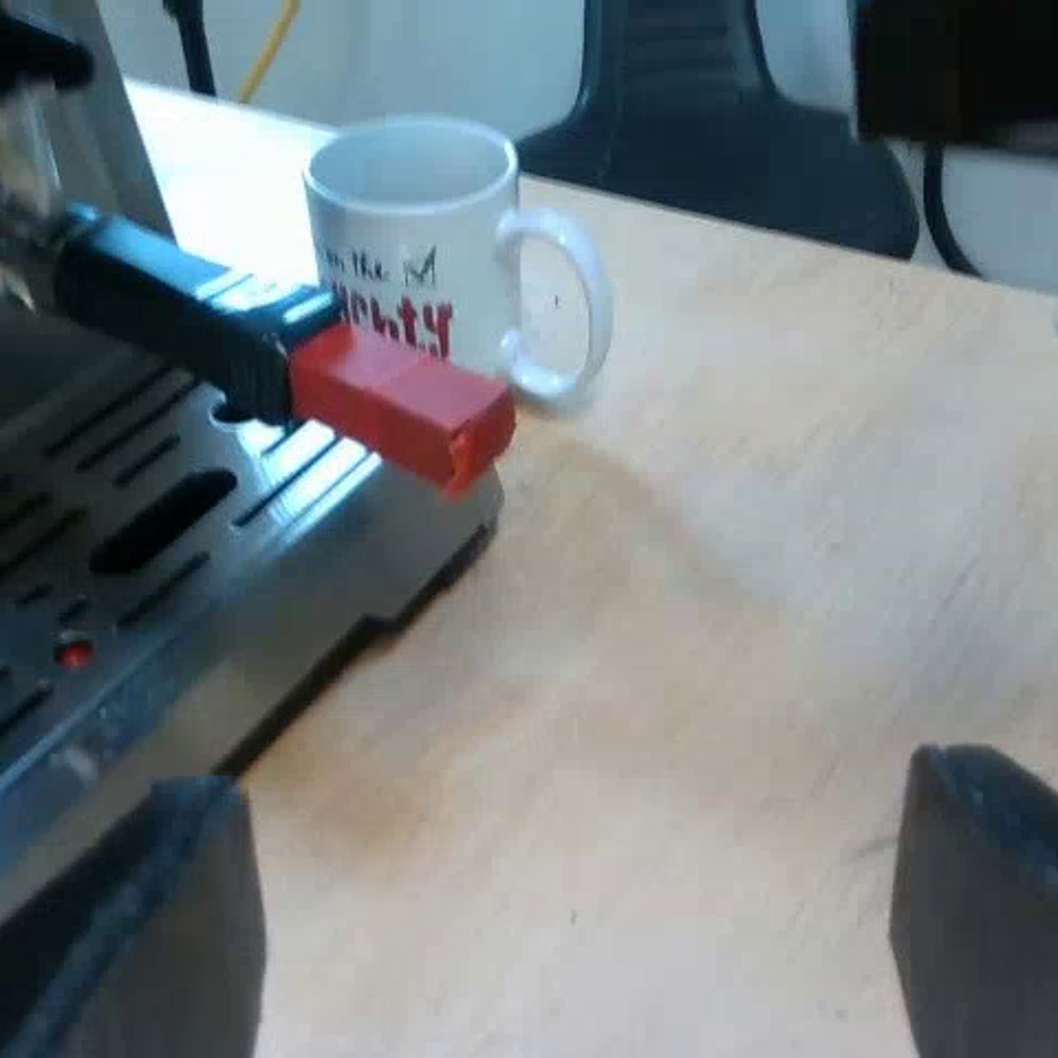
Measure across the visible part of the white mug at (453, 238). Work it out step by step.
True span ≈ 12.3 cm
Opposite edges: (304, 176), (611, 305)
Span in the image = √((611 − 304)² + (305 − 176)²) = 333 px
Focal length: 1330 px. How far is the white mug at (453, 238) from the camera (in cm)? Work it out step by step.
Depth = focal length × true span / span in the image = 1330 × 12.3 / 333 = 49.1 cm
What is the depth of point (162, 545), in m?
0.407
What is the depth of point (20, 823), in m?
0.323
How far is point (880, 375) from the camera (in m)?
0.563
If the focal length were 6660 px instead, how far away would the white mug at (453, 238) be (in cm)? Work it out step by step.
Depth = focal length × true span / span in the image = 6660 × 12.3 / 333 = 246.0 cm
